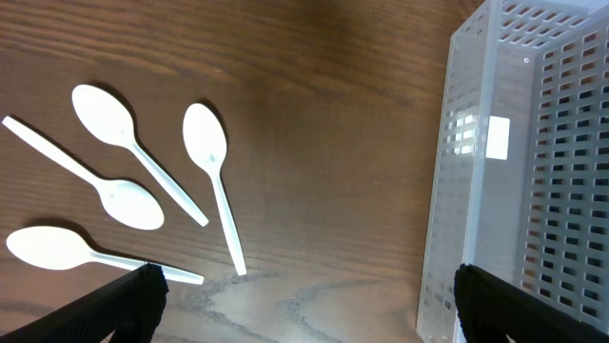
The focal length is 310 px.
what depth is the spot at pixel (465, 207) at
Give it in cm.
24.6 cm
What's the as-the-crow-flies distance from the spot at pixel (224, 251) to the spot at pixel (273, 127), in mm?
130 mm
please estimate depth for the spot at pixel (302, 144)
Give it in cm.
31.1 cm
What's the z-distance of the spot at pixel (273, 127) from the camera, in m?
0.308 m
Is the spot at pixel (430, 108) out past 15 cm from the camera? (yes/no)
yes
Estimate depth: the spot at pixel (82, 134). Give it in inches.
11.4 in
